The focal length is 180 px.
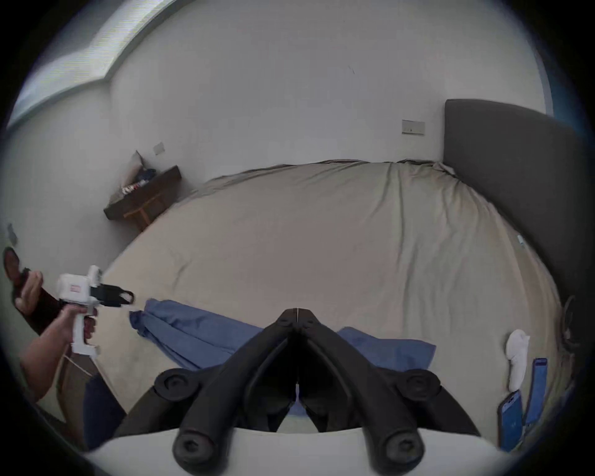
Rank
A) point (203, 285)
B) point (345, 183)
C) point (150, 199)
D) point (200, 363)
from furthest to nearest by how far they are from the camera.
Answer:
point (150, 199), point (345, 183), point (203, 285), point (200, 363)

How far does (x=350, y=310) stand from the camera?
0.323 metres

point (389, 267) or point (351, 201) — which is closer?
point (389, 267)

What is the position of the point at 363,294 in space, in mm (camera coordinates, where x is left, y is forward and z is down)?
(-141, 345, 119)

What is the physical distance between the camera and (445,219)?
0.474 m

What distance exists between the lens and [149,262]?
22.52 inches

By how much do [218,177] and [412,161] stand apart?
154.4 centimetres

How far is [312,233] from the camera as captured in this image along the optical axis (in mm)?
541

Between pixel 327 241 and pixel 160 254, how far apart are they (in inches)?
26.88

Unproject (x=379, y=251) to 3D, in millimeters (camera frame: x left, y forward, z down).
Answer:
(-216, 431, 33)

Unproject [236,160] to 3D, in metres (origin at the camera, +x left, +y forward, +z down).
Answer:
(0.487, 1.261, -0.622)

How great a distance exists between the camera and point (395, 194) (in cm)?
66.0

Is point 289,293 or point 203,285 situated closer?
point 289,293

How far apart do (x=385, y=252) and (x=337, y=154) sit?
928 millimetres

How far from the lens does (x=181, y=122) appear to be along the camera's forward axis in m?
1.073

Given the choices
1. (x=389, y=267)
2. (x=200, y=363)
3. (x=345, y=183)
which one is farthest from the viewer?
(x=345, y=183)

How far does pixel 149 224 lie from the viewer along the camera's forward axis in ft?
3.646

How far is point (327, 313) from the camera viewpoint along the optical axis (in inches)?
12.93

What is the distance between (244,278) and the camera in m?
0.437

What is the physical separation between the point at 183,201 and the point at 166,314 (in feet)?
3.291

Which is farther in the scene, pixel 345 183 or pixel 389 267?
pixel 345 183

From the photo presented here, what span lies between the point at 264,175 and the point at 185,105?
0.977 metres

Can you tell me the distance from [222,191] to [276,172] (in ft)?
1.264
